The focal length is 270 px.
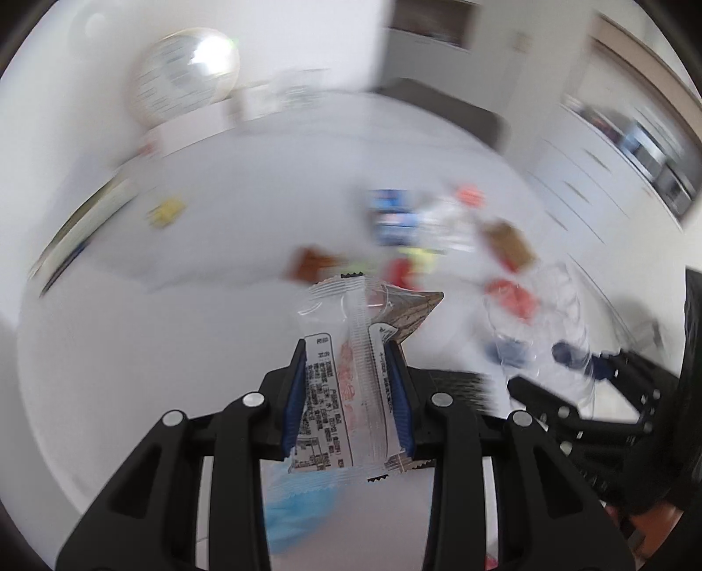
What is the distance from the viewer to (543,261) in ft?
1.40

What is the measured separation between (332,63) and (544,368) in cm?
101.9

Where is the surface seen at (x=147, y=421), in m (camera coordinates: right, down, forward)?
(-0.230, 0.156, 0.219)

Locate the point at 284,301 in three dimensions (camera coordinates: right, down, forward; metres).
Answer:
(-0.076, 0.019, 0.325)

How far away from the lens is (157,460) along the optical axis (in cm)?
4.8

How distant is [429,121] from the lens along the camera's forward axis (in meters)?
0.69

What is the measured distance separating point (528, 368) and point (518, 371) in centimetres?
2.2

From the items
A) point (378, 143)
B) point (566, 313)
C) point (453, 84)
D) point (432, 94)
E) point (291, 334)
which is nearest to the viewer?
point (291, 334)

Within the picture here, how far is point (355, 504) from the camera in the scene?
0.684 feet

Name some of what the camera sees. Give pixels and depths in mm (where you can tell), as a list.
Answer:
- white tabletop (176, 308): 300 mm
- clear snack wrapper (347, 347)

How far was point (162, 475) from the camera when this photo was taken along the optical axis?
41 mm

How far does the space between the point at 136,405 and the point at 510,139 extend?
2258 millimetres

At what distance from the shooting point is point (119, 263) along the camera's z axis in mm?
323

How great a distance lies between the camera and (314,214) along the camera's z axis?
1.344 feet

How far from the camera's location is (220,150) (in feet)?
1.62

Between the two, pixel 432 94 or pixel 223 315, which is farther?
pixel 432 94

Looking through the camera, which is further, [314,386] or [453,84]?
[453,84]

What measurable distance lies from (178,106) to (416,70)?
2076mm
